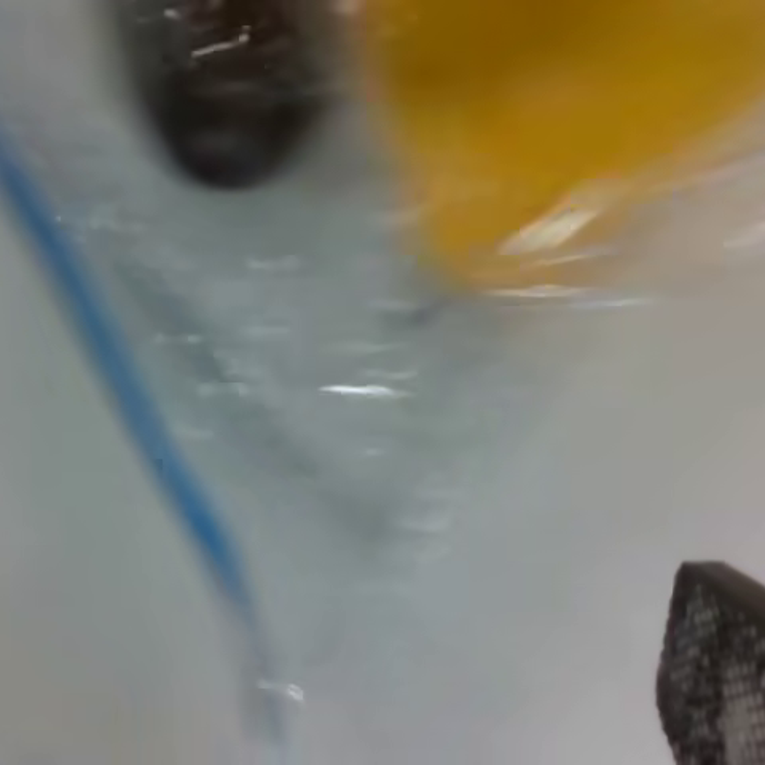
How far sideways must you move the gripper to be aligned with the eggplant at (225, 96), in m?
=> It comes to 0.015 meters to the left.
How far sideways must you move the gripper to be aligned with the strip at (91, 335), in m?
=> It comes to 0.068 meters to the left.
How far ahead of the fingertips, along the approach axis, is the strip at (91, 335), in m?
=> About 0.243 meters.
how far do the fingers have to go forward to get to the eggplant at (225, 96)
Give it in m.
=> Around 0.219 meters to go.
